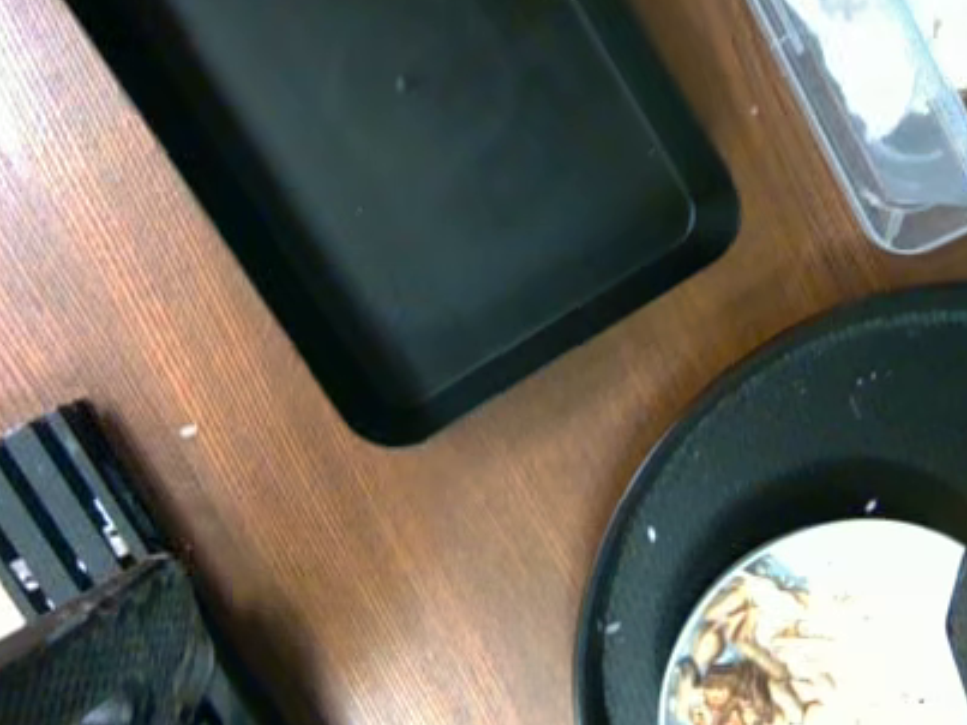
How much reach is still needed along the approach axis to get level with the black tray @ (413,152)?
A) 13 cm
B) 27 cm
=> B
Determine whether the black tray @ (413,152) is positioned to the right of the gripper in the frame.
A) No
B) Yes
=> A
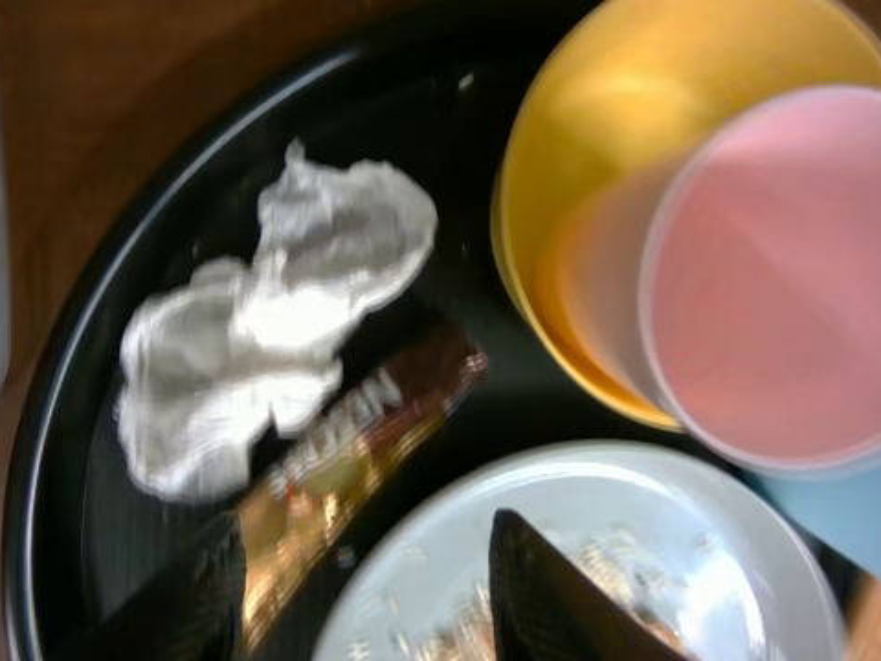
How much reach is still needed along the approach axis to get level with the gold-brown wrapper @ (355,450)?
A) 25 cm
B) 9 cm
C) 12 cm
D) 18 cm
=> B
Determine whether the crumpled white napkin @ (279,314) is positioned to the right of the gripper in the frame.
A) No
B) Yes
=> A
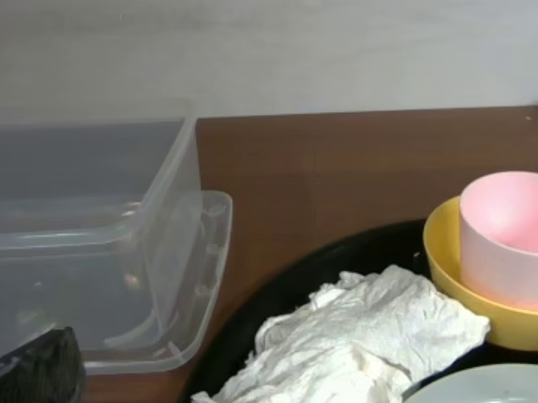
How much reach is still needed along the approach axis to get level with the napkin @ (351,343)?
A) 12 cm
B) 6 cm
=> A
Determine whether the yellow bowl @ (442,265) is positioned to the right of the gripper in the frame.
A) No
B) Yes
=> B
